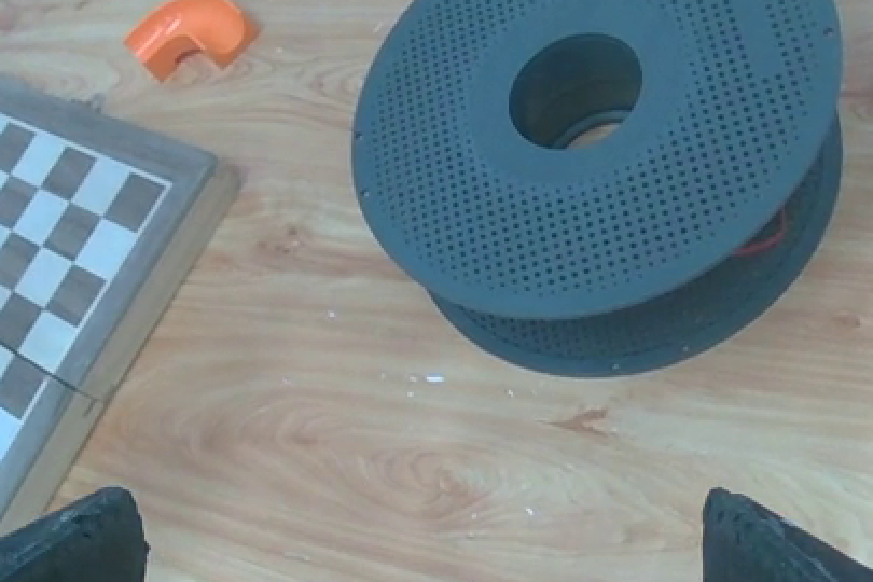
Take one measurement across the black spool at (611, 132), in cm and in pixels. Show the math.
True size ≈ 19.5 cm
Edges: (354, 132), (839, 132)
Apparent size = 839 - 354 = 485 px
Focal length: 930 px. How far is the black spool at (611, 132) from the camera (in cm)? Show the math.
Depth = focal length · true size / apparent size = 930 · 19.5 / 485 = 37.4 cm
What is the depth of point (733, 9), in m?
0.351
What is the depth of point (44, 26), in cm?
63.4
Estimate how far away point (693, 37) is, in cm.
35.4
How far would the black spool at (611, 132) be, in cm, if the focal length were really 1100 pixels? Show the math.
Depth = focal length · true size / apparent size = 1100 · 19.5 / 485 = 44.2 cm
